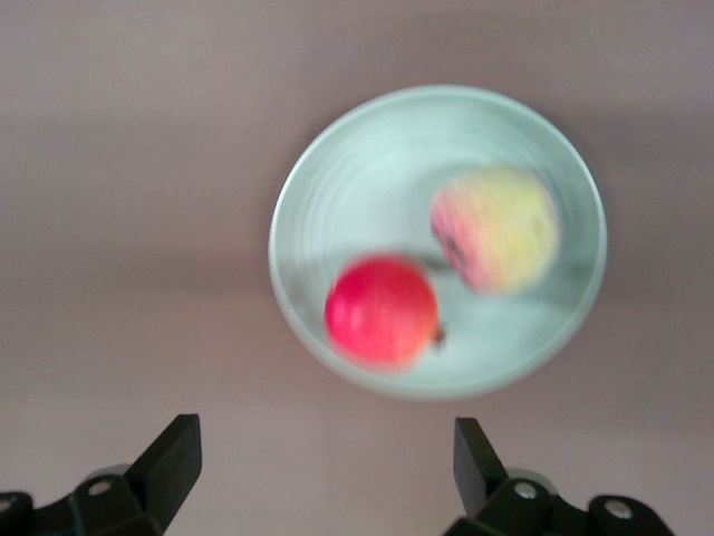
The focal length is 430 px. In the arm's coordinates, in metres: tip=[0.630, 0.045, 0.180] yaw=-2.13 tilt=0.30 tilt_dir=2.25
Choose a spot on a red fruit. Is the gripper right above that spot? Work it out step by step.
Red fruit: pixel (380, 306)
Spot straight below the gripper: (358, 295)
Gap right in the image ≈ 0.015 m
Gap up in the image ≈ -0.006 m
Image right, in the arm's axes = (cos(yaw), sin(yaw)) = (cos(-2.13), sin(-2.13)) = (-0.531, -0.848)
Image up, in the arm's axes = (-sin(yaw), cos(yaw)) = (0.848, -0.531)
Move = gap right × image right + gap up × image up = 0.015 × (-0.531, -0.848) + (-0.006) × (0.848, -0.531) = (-0.013, -0.010) m
Target = tip + move = (0.630, 0.045) + (-0.013, -0.010) = (0.617, 0.035) m
Length of the move = √((-0.013)² + (-0.010)²) = 0.016 m
Lined up (within 0.02 m)? 0.016 < 0.02, so yes
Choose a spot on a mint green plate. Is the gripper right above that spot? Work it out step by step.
Mint green plate: pixel (358, 190)
Spot straight below the gripper: (358, 295)
Gap right in the image ≈ -0.005 m
Gap up in the image ≈ 0.051 m
Image right, in the arm's axes = (cos(yaw), sin(yaw)) = (cos(-2.13), sin(-2.13)) = (-0.531, -0.848)
Image up, in the arm's axes = (-sin(yaw), cos(yaw)) = (0.848, -0.531)
Move = gap right × image right + gap up × image up = -0.005 × (-0.531, -0.848) + 0.051 × (0.848, -0.531) = (0.046, -0.023) m
Target = tip + move = (0.630, 0.045) + (0.046, -0.023) = (0.676, 0.022) m
Length of the move = √(0.046² + (-0.023)²) = 0.051 m
Lined up (within 0.02 m)? 0.051 ≥ 0.02, so no
